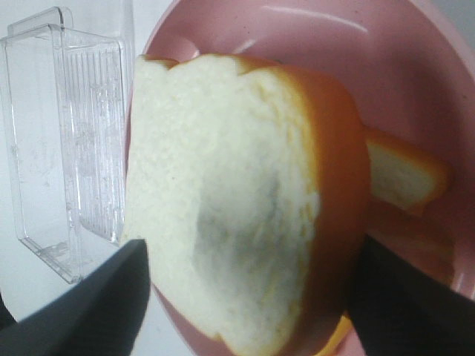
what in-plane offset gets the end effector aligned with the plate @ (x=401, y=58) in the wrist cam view Go 5.9 centimetres right and 6.0 centimetres up.
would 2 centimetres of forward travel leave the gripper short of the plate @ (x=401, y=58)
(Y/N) Y
